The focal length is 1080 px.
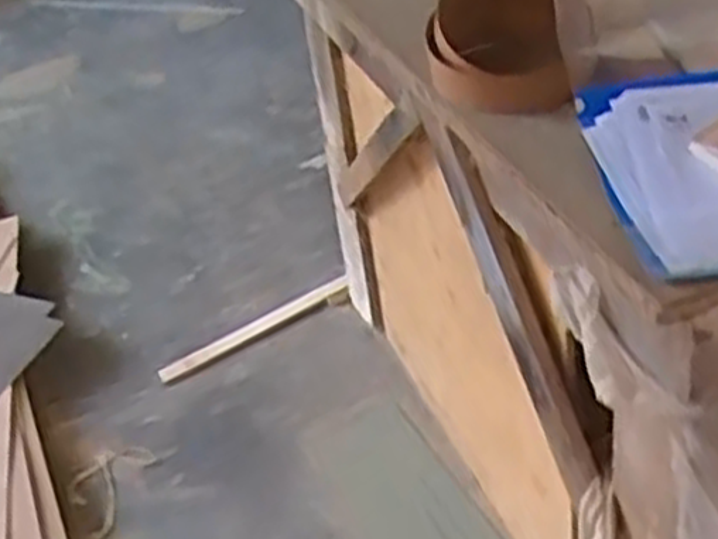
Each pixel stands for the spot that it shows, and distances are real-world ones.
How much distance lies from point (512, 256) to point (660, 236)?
1.050ft

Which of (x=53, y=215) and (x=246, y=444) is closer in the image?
(x=246, y=444)

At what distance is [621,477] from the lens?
1114mm

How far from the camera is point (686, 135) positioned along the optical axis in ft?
3.180

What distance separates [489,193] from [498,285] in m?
0.102

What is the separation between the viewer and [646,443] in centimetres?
101.2

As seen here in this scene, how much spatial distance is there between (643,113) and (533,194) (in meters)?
0.126

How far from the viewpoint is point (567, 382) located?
3.890 ft

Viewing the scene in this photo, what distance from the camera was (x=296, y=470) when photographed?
70.63 inches

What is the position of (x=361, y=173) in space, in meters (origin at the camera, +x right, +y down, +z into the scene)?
(0.002, -0.136, 1.531)

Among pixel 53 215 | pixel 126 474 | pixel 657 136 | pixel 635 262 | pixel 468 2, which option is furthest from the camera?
pixel 53 215

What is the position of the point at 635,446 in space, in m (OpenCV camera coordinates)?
(0.259, 0.166, 1.035)

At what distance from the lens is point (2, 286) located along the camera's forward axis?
216.4 centimetres

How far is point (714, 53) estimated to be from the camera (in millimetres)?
1063

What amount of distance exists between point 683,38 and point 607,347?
320 mm

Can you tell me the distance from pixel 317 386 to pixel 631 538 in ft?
2.730

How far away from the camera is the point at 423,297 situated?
1557 mm

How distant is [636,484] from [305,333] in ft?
3.243

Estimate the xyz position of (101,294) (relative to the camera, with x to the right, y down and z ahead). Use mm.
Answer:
(-528, 52, 2187)

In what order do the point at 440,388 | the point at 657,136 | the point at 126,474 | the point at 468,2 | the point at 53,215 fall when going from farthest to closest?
the point at 53,215, the point at 126,474, the point at 440,388, the point at 468,2, the point at 657,136

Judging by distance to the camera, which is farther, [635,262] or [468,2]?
[468,2]

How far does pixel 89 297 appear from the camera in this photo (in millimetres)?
2184

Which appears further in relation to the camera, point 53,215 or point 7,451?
point 53,215
